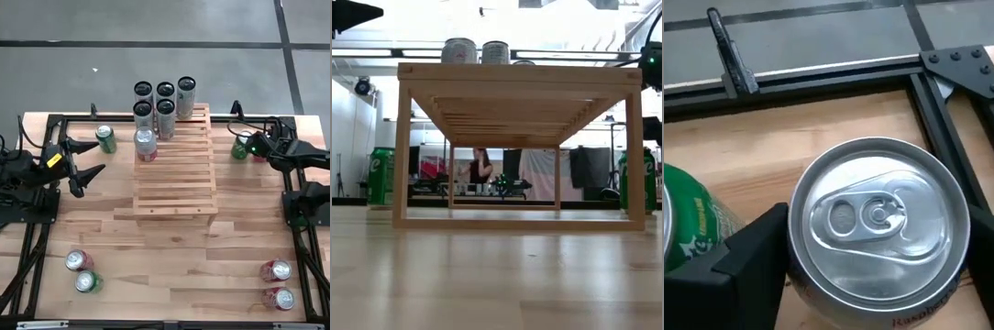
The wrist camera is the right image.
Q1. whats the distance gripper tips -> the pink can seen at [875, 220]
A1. Approx. 20 millimeters

